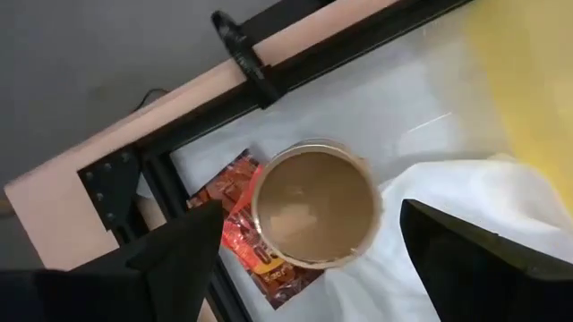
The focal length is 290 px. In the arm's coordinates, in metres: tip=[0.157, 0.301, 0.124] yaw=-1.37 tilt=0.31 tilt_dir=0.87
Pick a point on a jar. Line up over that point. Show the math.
Jar: at (314, 205)
Where the gripper would land: (320, 200)
Gap right in the image: about -0.003 m
Gap up in the image: about -0.001 m
Image right, in the arm's axes = (cos(yaw), sin(yaw)) = (cos(-1.37), sin(-1.37)) = (0.199, -0.980)
Image up, in the arm's axes = (-sin(yaw), cos(yaw)) = (0.980, 0.199)
Move = gap right * image right + gap up * image up = -0.003 * (0.199, -0.980) + (-0.001) * (0.980, 0.199) = (-0.002, 0.003) m
Goal = tip + move = (0.157, 0.301) + (-0.002, 0.003) = (0.155, 0.304) m
Length of the move = sqrt((-0.002)^2 + 0.003^2) = 0.004 m
Already lined up (within 0.02 m)? 0.004 < 0.02, so yes
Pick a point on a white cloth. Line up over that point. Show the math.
White cloth: at (474, 192)
Where the gripper would land: (320, 200)
Gap right in the image: about 0.091 m
Gap up in the image: about -0.007 m, after correcting for the viewing angle (in raw pixels, the point is above the landing spot)
Image right, in the arm's axes = (cos(yaw), sin(yaw)) = (cos(-1.37), sin(-1.37)) = (0.199, -0.980)
Image up, in the arm's axes = (-sin(yaw), cos(yaw)) = (0.980, 0.199)
Move = gap right * image right + gap up * image up = 0.091 * (0.199, -0.980) + (-0.007) * (0.980, 0.199) = (0.011, -0.091) m
Goal = tip + move = (0.157, 0.301) + (0.011, -0.091) = (0.168, 0.210) m
Length of the move = sqrt(0.011^2 + (-0.091)^2) = 0.092 m
Already lined up (within 0.02 m)? 0.092 >= 0.02, so no
